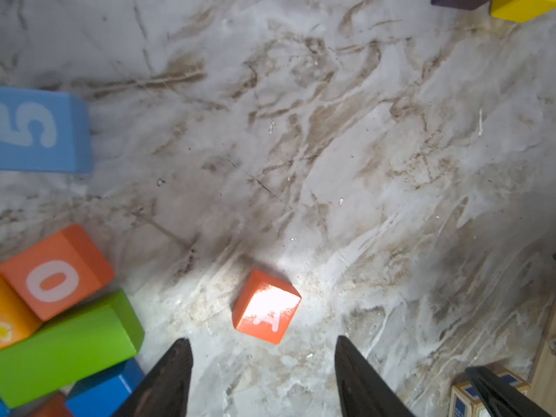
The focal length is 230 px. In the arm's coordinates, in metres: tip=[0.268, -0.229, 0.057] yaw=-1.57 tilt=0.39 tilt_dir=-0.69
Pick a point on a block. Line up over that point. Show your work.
Block: at (266, 307)
Going straight down, the gripper lands at: (248, 306)
Gap right in the image ≈ 0.010 m
Gap up in the image ≈ -0.002 m
Image right, in the arm's axes = (cos(yaw), sin(yaw)) = (cos(-1.57), sin(-1.57)) = (0.001, -1.000)
Image up, in the arm's axes = (-sin(yaw), cos(yaw)) = (1.000, 0.001)
Move = gap right × image right + gap up × image up = 0.010 × (0.001, -1.000) + (-0.002) × (1.000, 0.001) = (-0.002, -0.010) m
New position = tip + move = (0.268, -0.229) + (-0.002, -0.010) = (0.266, -0.239) m
Distance to move = √((-0.002)² + (-0.010)²) = 0.010 m
Lined up to begin with (within 0.02 m)? 0.010 < 0.02, so yes
